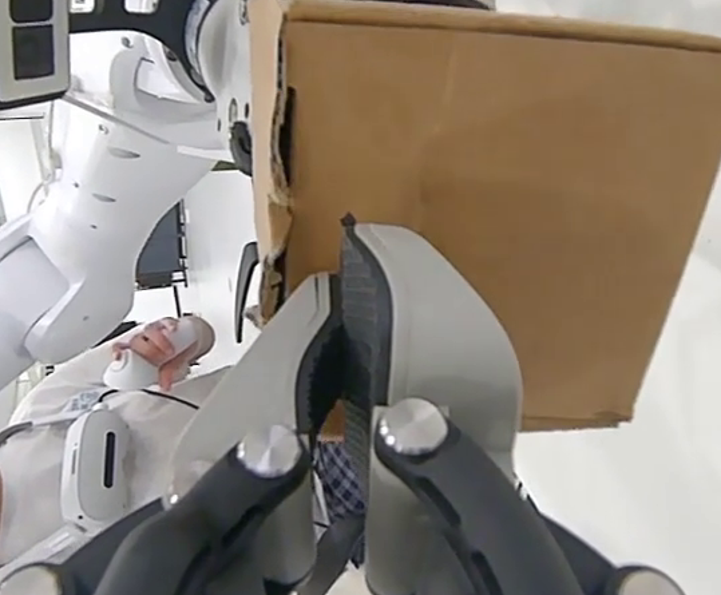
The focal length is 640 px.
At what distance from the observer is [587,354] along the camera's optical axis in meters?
0.154

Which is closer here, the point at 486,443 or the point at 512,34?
the point at 486,443

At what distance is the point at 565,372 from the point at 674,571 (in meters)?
0.185

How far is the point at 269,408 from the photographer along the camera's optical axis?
95 millimetres

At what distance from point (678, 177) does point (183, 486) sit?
11.6 cm

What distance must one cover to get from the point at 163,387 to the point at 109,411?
80 millimetres

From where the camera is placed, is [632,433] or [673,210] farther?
[632,433]

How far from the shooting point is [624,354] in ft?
0.508

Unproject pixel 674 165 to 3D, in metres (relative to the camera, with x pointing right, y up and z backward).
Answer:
(0.067, 0.029, -0.133)

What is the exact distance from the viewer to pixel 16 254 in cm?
45.1

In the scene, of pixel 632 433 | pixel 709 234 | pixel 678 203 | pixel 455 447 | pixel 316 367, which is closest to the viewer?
pixel 455 447

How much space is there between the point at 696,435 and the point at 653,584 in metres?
0.212

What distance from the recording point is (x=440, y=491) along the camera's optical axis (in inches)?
2.99

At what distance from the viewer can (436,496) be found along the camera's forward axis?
76 millimetres

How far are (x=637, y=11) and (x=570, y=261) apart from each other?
16.0 centimetres

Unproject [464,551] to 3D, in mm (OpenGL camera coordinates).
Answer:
(12, -29, -73)

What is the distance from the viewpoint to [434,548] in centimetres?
8.2

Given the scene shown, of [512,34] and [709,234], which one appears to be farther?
[709,234]

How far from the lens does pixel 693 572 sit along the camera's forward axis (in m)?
0.269

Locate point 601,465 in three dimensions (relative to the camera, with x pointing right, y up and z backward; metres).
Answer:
(0.120, -0.084, -0.320)

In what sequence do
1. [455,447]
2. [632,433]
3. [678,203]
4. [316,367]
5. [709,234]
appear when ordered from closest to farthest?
[455,447] → [316,367] → [678,203] → [709,234] → [632,433]

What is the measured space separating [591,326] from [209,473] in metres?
0.102

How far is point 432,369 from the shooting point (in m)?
0.091
